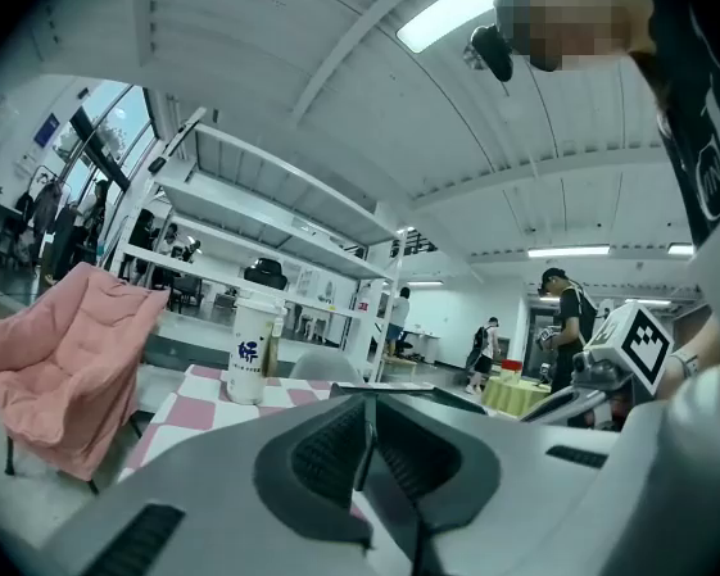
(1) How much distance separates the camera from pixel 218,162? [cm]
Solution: 120.6 centimetres
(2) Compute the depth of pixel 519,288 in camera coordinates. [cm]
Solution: 373.9 centimetres
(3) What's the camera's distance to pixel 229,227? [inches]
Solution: 55.9 inches
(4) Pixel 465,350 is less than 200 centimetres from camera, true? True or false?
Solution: false
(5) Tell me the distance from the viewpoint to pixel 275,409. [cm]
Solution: 29.3 centimetres
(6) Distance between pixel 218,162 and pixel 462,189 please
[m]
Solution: 2.558 metres
